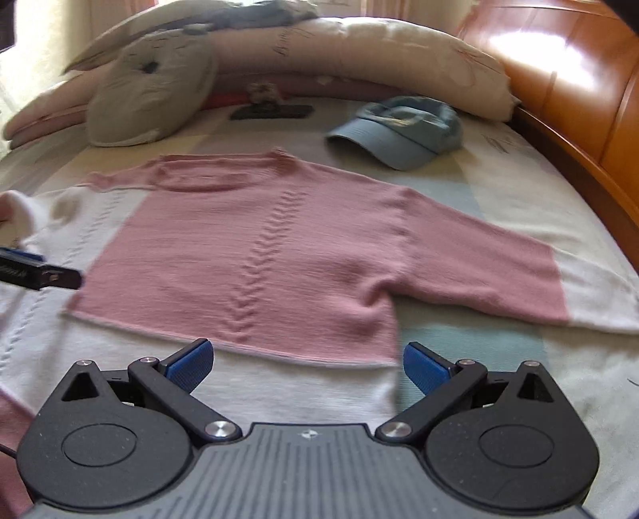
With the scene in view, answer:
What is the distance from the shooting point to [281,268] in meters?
0.235

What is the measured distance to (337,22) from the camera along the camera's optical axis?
21.88 inches

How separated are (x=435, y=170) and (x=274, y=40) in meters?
0.484

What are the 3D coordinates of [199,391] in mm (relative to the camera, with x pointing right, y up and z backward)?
(-69, -73, -167)

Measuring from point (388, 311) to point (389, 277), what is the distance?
0.028 metres

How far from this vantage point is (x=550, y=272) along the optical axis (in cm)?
23.2

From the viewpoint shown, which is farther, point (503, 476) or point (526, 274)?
point (526, 274)

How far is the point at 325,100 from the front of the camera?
613 millimetres

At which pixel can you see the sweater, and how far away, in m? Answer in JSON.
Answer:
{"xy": [260, 256], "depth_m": 0.246}

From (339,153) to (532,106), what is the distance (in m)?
0.657

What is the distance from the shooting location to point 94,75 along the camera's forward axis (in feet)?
1.928

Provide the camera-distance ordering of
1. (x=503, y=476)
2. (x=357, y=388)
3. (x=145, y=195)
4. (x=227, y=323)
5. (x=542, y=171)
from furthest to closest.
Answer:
(x=542, y=171) → (x=145, y=195) → (x=227, y=323) → (x=357, y=388) → (x=503, y=476)

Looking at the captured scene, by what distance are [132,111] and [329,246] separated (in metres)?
0.506

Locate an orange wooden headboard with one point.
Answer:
[579,100]

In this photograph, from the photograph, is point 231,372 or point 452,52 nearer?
point 231,372

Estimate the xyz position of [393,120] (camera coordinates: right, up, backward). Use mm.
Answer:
(130, 237, -402)

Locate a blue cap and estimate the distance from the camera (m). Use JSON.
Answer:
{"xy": [403, 130], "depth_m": 0.390}

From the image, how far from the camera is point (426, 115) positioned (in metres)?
0.402

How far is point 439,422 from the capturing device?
0.060m

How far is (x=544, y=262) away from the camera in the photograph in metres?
0.242
